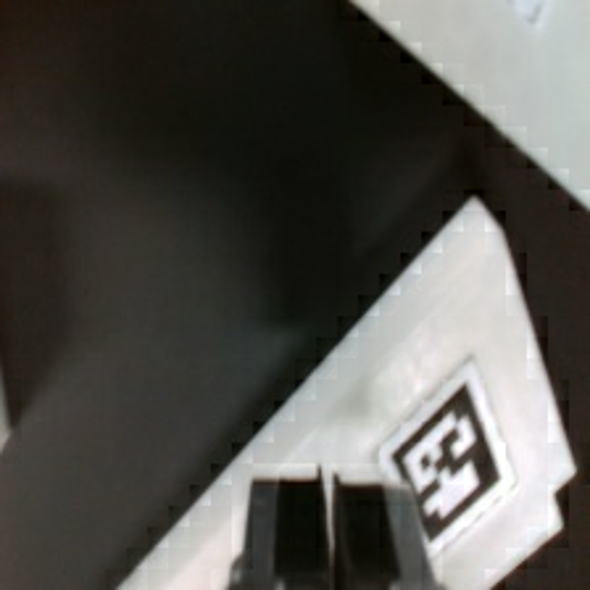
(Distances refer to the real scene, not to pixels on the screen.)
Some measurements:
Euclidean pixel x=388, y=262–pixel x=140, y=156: 5.8 centimeters
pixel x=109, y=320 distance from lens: 10.0 centimeters
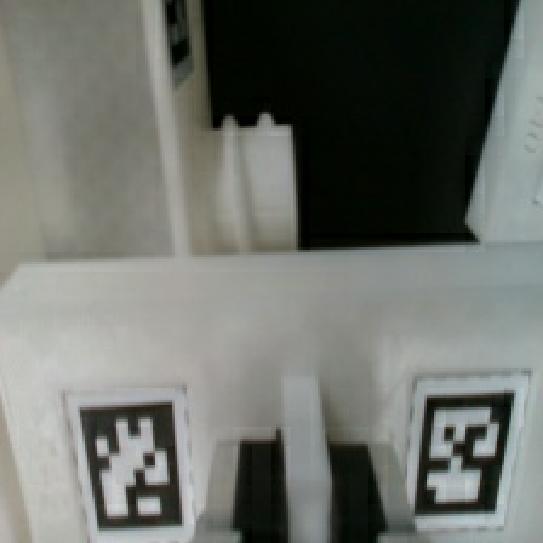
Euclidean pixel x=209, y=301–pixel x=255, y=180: 2.9 centimeters
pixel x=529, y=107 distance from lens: 11.5 centimeters
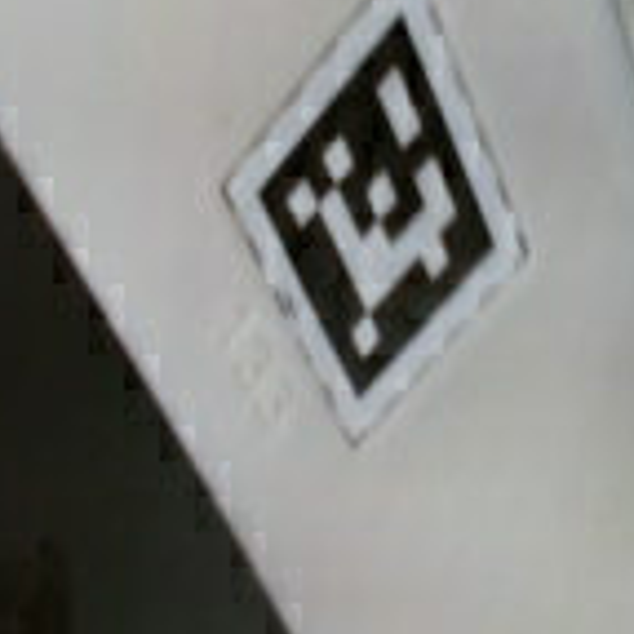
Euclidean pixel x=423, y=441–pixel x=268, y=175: 2.7 centimeters
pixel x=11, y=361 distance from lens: 28.3 centimeters
